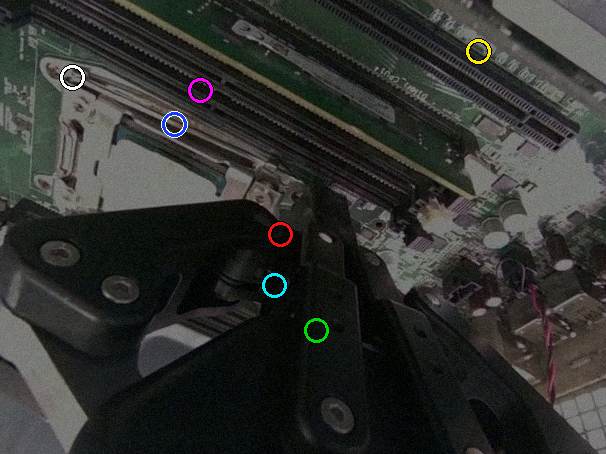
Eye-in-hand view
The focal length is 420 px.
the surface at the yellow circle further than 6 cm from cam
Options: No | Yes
Yes

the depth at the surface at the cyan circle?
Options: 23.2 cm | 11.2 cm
11.2 cm

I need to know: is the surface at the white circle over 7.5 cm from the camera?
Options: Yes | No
Yes

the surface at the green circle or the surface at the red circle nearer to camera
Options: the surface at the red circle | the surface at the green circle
the surface at the green circle

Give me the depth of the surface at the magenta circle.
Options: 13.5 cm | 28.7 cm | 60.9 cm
13.5 cm

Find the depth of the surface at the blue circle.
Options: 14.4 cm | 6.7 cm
14.4 cm

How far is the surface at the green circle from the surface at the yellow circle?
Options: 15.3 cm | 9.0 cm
9.0 cm

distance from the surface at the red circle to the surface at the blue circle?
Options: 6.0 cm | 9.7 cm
6.0 cm

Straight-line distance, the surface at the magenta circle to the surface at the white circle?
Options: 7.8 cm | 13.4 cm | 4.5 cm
4.5 cm

